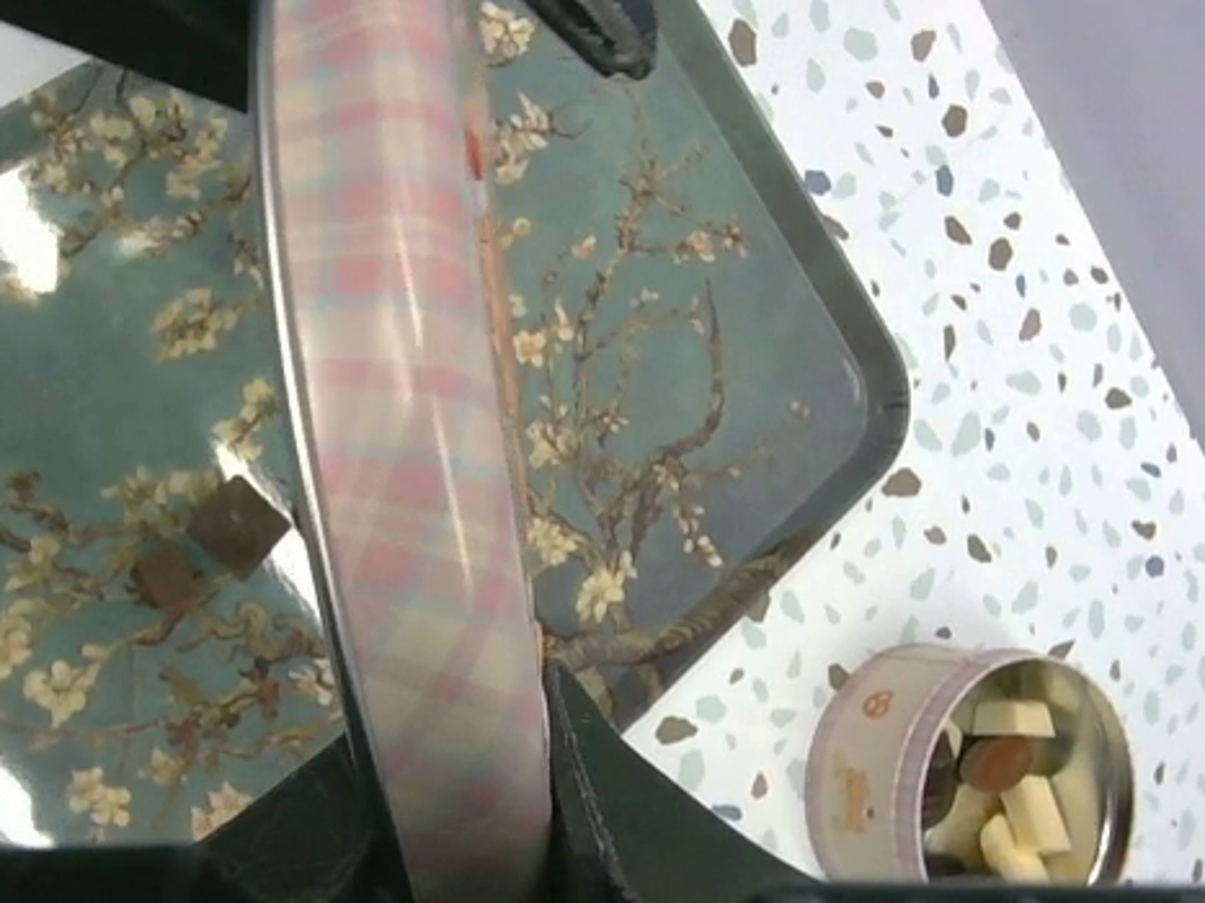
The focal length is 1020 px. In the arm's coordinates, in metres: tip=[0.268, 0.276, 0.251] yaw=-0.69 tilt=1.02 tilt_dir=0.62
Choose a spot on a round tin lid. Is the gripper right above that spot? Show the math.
Round tin lid: at (401, 437)
Where the gripper would land: (243, 659)
Error right in the image ~ -0.036 m (measured parallel to the ground, though from here the point appears right of the landing spot)
Error up in the image ~ 0.018 m
Image right, in the arm's axes = (cos(yaw), sin(yaw)) = (cos(-0.69), sin(-0.69)) = (0.771, -0.637)
Image up, in the arm's axes = (-sin(yaw), cos(yaw)) = (0.637, 0.771)
Move = error right * image right + error up * image up = -0.036 * (0.771, -0.637) + 0.018 * (0.637, 0.771) = (-0.016, 0.037) m
Goal = tip + move = (0.268, 0.276) + (-0.016, 0.037) = (0.252, 0.313) m
Distance to move = sqrt((-0.016)**2 + 0.037**2) = 0.040 m
Lined up (within 0.02 m)? 0.040 >= 0.02, so no
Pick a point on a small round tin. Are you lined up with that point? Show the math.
Small round tin: at (963, 762)
Where the gripper would land: (243, 659)
Error right in the image ~ 0.340 m
Error up in the image ~ -0.052 m
Image right, in the arm's axes = (cos(yaw), sin(yaw)) = (cos(-0.69), sin(-0.69)) = (0.771, -0.637)
Image up, in the arm's axes = (-sin(yaw), cos(yaw)) = (0.637, 0.771)
Move = error right * image right + error up * image up = 0.340 * (0.771, -0.637) + (-0.052) * (0.637, 0.771) = (0.229, -0.257) m
Goal = tip + move = (0.268, 0.276) + (0.229, -0.257) = (0.497, 0.019) m
Distance to move = sqrt(0.229**2 + (-0.257)**2) = 0.344 m
Lined up (within 0.02 m)? 0.344 >= 0.02, so no
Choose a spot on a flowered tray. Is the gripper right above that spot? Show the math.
Flowered tray: at (863, 401)
Where the gripper would land: (243, 659)
Error right in the image ~ 0.283 m
Error up in the image ~ 0.118 m
Image right, in the arm's axes = (cos(yaw), sin(yaw)) = (cos(-0.69), sin(-0.69)) = (0.771, -0.637)
Image up, in the arm's axes = (-sin(yaw), cos(yaw)) = (0.637, 0.771)
Move = error right * image right + error up * image up = 0.283 * (0.771, -0.637) + 0.118 * (0.637, 0.771) = (0.293, -0.089) m
Goal = tip + move = (0.268, 0.276) + (0.293, -0.089) = (0.561, 0.187) m
Distance to move = sqrt(0.293**2 + (-0.089)**2) = 0.306 m
Lined up (within 0.02 m)? 0.306 >= 0.02, so no
